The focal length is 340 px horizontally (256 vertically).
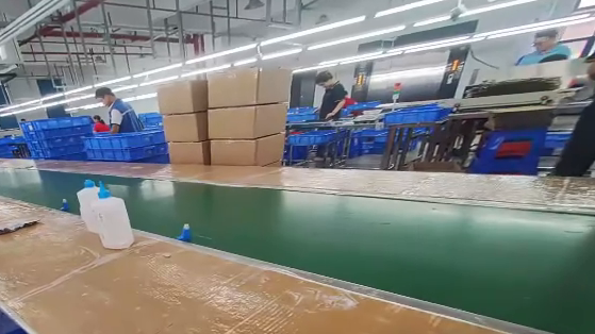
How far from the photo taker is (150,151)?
2.57 meters

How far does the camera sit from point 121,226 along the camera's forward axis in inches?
27.36

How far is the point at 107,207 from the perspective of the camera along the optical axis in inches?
26.60

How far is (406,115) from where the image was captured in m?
4.37

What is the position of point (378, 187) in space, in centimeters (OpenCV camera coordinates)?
(26.1, 10.2, 140.1)

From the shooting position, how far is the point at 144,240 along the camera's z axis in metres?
0.74

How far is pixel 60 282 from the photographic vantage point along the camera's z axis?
0.51 metres

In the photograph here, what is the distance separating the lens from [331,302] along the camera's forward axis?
51.8cm

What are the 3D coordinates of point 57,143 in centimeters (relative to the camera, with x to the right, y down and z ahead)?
(-218.4, -43.3, 298.7)

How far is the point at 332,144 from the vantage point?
16.012 feet

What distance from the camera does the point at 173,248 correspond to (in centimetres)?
70.3
